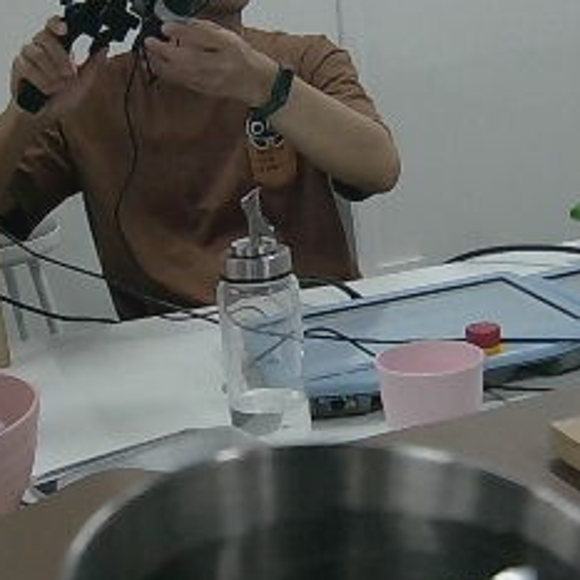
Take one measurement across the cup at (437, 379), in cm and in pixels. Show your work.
True span ~ 6.7 cm
Edge pixels: (382, 388), (480, 373)
Span in pixels = sqrt((480 - 382)**2 + (388 - 373)**2) = 99 px
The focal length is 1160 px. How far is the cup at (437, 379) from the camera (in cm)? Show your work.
Depth = focal length * true span / span in pixels = 1160 * 6.7 / 99 = 78.5 cm
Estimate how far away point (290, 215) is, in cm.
157.3
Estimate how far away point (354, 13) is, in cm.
258.0
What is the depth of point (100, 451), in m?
0.922
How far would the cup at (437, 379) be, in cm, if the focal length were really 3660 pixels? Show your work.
Depth = focal length * true span / span in pixels = 3660 * 6.7 / 99 = 247.7 cm
